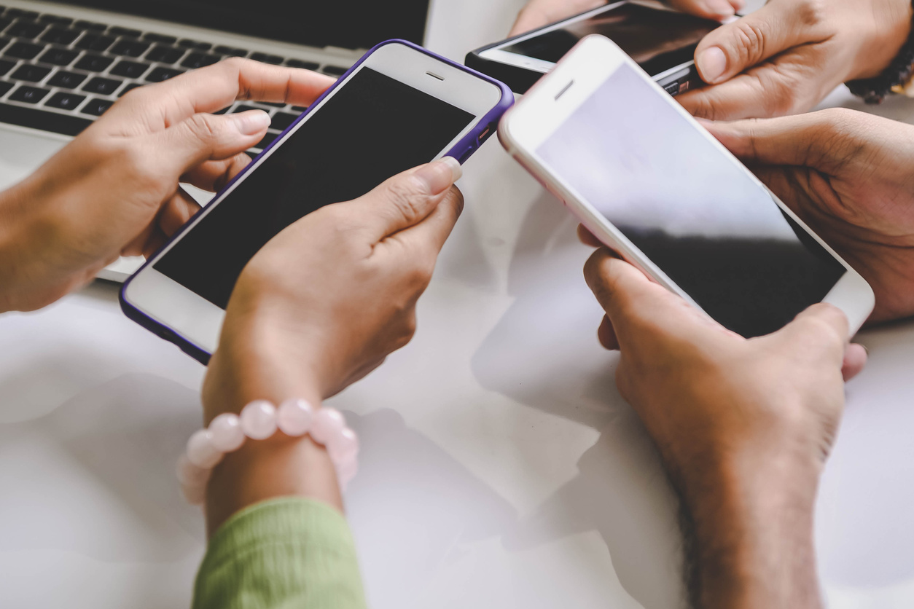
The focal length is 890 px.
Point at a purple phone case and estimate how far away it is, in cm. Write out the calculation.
Pixel: (455, 152)
Edges: (125, 316), (479, 73)
Size in the image = sqrt((479 - 125)^2 + (316 - 73)^2) = 429 px
True size: about 17.0 cm
Depth = focal length * true size / size in the image = 890 * 17.0 / 429 = 35.3 cm
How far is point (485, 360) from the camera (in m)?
0.342
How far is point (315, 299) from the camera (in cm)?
28.5
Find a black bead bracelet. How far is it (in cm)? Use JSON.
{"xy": [907, 48], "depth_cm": 45.4}
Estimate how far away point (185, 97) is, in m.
0.350
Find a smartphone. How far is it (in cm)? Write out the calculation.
Pixel: (313, 178)
Edges: (130, 317), (463, 66)
Size in the image = sqrt((463 - 130)^2 + (317 - 66)^2) = 417 px
True size: about 16.5 cm
Depth = focal length * true size / size in the image = 890 * 16.5 / 417 = 35.2 cm
